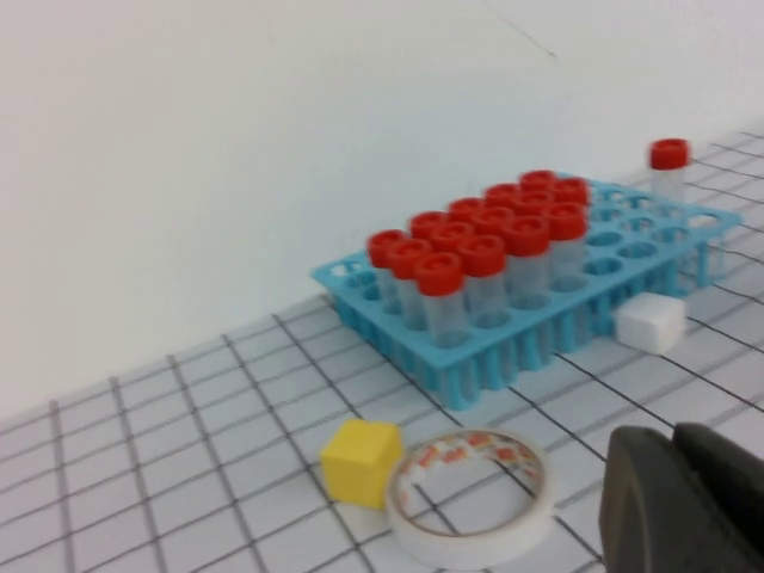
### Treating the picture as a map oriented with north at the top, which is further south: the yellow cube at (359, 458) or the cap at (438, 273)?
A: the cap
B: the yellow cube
B

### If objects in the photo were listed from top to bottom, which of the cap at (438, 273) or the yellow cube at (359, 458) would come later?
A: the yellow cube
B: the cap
A

